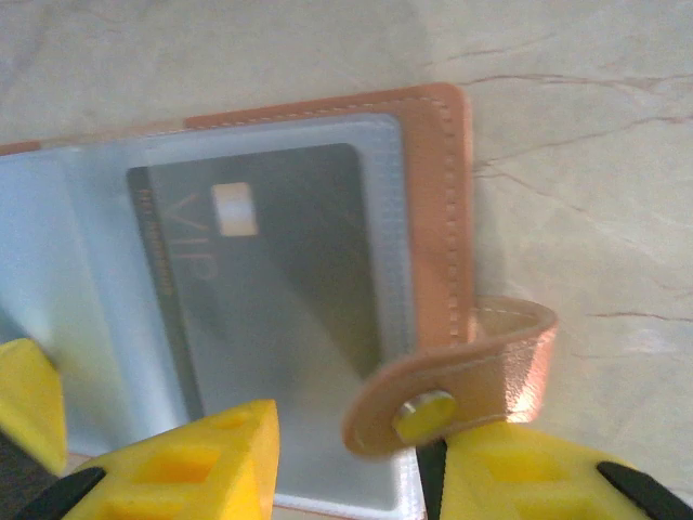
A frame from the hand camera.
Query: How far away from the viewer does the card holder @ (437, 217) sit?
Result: Close to 8.0 cm.
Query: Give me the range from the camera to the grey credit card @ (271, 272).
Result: That's 9.6 cm.
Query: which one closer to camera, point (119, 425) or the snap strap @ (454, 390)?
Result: Closer: the snap strap @ (454, 390)
